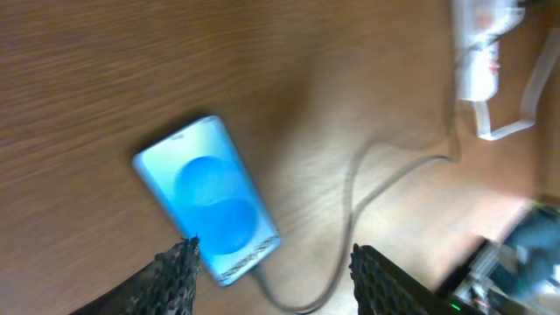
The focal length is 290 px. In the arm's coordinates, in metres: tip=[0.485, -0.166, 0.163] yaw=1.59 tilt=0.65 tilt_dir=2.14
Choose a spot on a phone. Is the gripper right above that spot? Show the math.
Phone: pixel (189, 167)
Spot straight below the gripper: (171, 176)
Offset right in the picture ≈ 0.014 m
Offset up in the picture ≈ 0.006 m
Picture right, in the arm's axes = (cos(yaw), sin(yaw)) = (cos(1.59), sin(1.59)) = (-0.019, 1.000)
Picture up, in the arm's axes = (-sin(yaw), cos(yaw)) = (-1.000, -0.019)
Move = offset right × picture right + offset up × picture up = 0.014 × (-0.019, 1.000) + 0.006 × (-1.000, -0.019) = (-0.006, 0.014) m
New position = tip + move = (0.485, -0.166) + (-0.006, 0.014) = (0.479, -0.152) m
Distance to move = √((-0.006)² + 0.014²) = 0.015 m
Lined up (within 0.02 m)? 0.015 < 0.02, so yes
